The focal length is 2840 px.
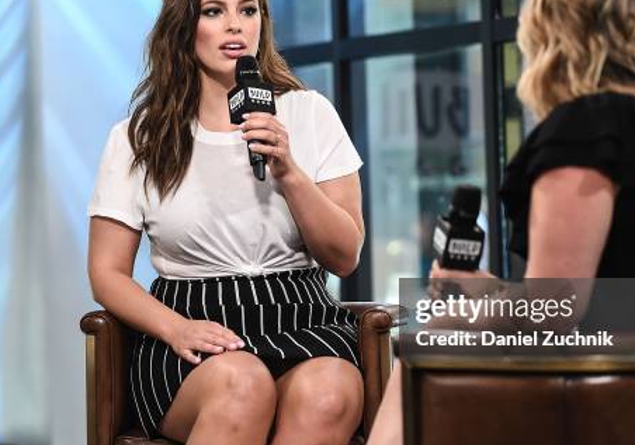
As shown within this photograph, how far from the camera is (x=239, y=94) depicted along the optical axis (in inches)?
212

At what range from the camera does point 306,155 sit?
5984mm

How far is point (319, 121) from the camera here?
19.9ft

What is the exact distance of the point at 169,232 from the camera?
5872 millimetres

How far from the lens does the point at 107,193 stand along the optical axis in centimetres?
600

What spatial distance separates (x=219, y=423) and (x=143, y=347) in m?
0.67

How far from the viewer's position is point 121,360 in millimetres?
6028

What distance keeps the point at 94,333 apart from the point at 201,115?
527mm

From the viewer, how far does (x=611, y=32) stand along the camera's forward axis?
376cm

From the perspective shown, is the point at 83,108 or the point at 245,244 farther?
the point at 83,108

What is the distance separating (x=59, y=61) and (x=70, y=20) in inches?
6.3

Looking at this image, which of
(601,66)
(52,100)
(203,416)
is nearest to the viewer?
(601,66)

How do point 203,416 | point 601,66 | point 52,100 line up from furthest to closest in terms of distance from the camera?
point 52,100, point 203,416, point 601,66

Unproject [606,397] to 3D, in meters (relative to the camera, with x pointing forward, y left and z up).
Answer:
(3.79, -0.39, -0.23)

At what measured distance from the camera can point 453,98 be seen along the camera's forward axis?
30.9 ft

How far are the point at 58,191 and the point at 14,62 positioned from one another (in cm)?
54

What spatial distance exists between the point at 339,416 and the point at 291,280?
57cm

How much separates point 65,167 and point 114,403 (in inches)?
147

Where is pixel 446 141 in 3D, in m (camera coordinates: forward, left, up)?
(9.53, -0.43, 0.27)

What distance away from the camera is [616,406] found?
3777 millimetres

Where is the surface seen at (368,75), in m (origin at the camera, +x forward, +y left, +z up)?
(9.94, -0.18, 0.52)

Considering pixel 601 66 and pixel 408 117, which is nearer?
pixel 601 66
